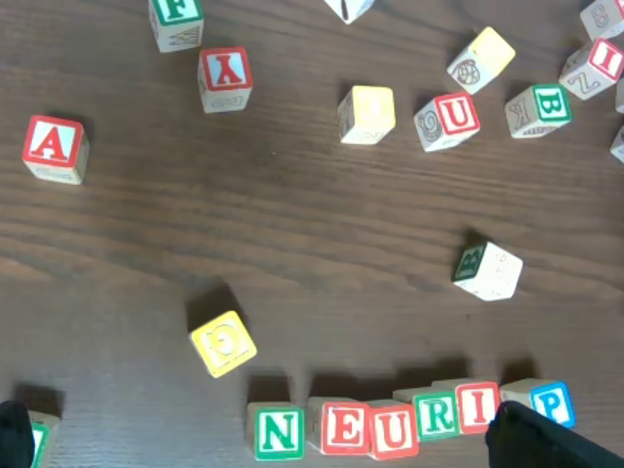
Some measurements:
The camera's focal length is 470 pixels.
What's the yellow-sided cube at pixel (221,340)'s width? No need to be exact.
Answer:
3 centimeters
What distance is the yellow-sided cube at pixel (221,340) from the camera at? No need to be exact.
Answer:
28 centimeters
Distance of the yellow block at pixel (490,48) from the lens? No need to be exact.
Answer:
35 centimeters
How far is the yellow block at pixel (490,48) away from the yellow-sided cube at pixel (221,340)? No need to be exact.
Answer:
29 centimeters
